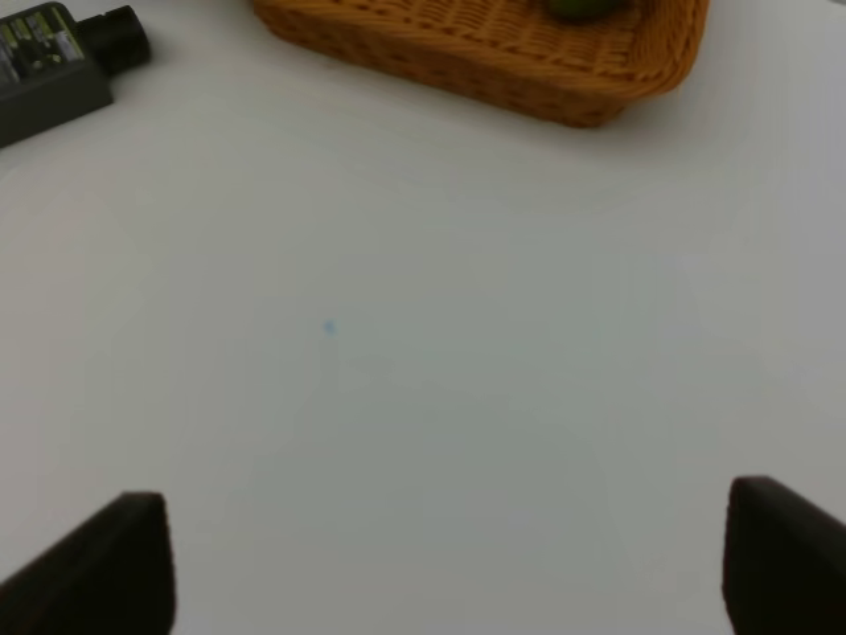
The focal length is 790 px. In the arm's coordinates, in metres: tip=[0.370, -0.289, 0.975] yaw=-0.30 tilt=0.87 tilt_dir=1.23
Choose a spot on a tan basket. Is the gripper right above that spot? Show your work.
Tan basket: at (476, 54)
Where the gripper would land: below the picture
Gap right in the picture: about 0.036 m
Gap up in the picture: about 0.307 m
Picture right, in the arm's axes = (cos(yaw), sin(yaw)) = (cos(-0.30), sin(-0.30)) = (0.955, -0.296)
Picture up, in the arm's axes = (-sin(yaw), cos(yaw)) = (0.296, 0.955)
Move = gap right * picture right + gap up * picture up = 0.036 * (0.955, -0.296) + 0.307 * (0.296, 0.955) = (0.125, 0.283) m
New position = tip + move = (0.370, -0.289) + (0.125, 0.283) = (0.495, -0.006) m
Distance to move = sqrt(0.125^2 + 0.283^2) = 0.309 m
Lined up (within 0.02 m)? 0.309 >= 0.02, so no
